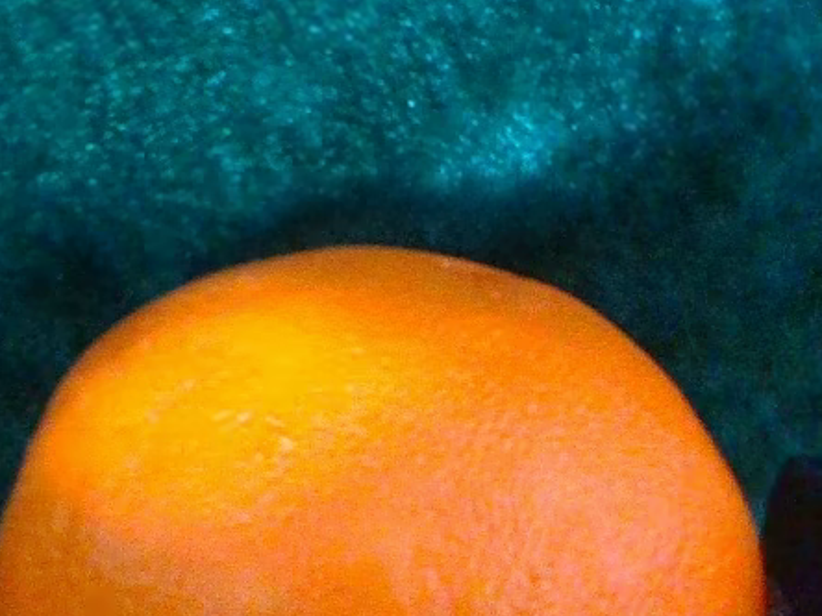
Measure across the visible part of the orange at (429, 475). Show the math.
Actual size ≈ 6.6 cm
Endpoints: (19, 475), (732, 475)
Size in pixels = 732 − 19 = 713 px
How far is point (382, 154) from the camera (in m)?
0.127
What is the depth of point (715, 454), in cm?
10.5
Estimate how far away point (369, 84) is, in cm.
12.4
